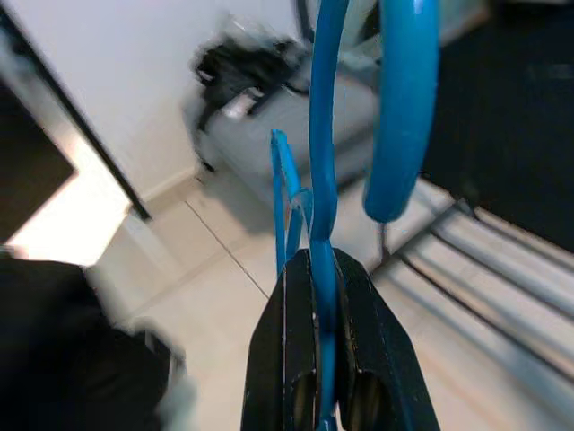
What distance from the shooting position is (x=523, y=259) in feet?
2.526

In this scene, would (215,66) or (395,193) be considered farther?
(215,66)

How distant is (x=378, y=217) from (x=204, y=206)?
114.2 cm

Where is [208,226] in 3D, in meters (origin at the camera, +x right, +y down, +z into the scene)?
(-0.243, 0.050, 1.095)

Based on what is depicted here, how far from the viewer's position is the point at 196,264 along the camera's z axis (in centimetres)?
100.0

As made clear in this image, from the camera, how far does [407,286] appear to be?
31.64 inches

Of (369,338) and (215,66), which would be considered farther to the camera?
(215,66)

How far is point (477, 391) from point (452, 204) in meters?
0.394

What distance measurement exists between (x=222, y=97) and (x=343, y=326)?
0.908m

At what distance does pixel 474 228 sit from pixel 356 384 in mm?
887

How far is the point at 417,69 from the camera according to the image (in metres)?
0.054

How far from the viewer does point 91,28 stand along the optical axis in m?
0.858

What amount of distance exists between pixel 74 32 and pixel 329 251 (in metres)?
1.015

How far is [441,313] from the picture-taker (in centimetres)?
75.3

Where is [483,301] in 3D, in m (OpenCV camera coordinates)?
(0.401, 0.188, 0.741)

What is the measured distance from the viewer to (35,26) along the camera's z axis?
81.4 cm

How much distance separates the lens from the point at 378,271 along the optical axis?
771 mm

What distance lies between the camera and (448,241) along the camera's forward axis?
0.825 metres

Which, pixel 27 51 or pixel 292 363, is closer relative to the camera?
pixel 292 363

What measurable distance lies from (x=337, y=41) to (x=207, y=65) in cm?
96.1

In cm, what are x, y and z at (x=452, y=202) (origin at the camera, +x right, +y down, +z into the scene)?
(39.0, -1.8, 86.3)
